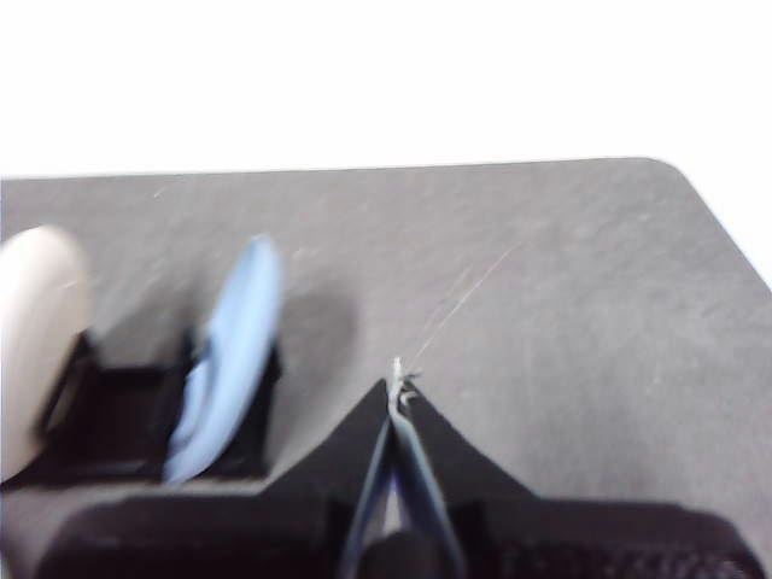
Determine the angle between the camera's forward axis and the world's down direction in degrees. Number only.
46

